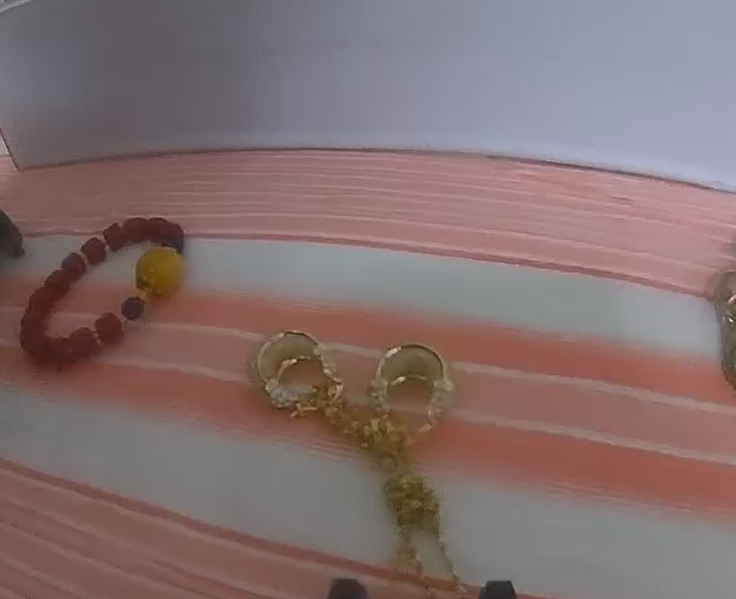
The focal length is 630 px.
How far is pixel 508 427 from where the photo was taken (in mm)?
151

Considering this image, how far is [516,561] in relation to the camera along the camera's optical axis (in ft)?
0.405

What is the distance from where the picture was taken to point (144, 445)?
16.1 centimetres

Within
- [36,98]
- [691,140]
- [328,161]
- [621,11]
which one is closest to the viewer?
[621,11]

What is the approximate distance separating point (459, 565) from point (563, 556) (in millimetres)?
23

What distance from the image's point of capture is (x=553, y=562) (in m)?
0.122

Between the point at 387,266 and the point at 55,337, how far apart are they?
0.117 metres

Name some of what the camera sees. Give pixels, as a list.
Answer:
- gold necklace [411,499]

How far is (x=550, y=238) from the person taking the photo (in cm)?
20.6

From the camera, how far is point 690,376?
6.13 inches

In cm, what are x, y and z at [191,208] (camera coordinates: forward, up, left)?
(25.0, 3.9, 7.1)

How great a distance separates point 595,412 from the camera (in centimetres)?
15.1

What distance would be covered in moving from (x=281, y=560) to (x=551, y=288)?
4.43 inches

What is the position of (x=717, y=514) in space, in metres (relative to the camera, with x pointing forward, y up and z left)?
(0.124, -0.047, -0.081)

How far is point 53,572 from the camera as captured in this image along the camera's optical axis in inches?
5.27

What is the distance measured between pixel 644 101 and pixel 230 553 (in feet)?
0.670

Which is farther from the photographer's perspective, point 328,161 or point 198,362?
point 328,161
